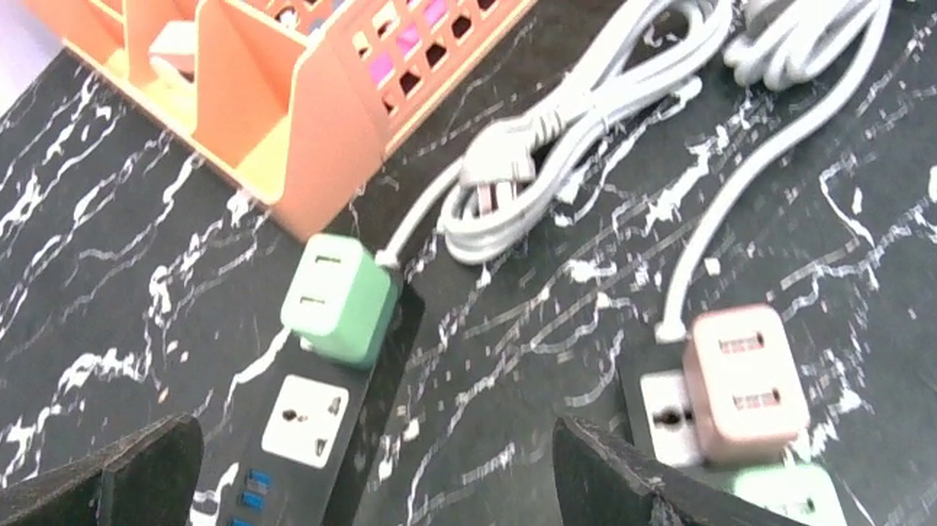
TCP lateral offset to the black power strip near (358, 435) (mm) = left 12
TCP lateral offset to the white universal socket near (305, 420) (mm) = left 36
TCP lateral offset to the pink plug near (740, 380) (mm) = right 108
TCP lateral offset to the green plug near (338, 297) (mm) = left 17
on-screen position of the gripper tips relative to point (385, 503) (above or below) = above
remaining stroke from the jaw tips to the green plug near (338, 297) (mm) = 90
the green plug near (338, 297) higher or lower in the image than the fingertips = higher
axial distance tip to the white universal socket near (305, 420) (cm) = 7.5
